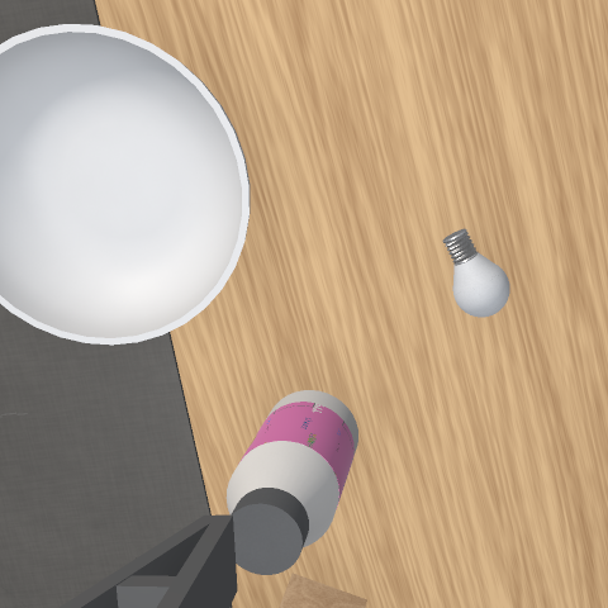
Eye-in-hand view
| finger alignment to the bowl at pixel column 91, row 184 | 16.9 centimetres to the left; 2.6 centimetres up |
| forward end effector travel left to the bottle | 20.7 centimetres |
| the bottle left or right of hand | left |
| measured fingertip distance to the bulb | 26.0 centimetres |
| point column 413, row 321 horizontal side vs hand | left |
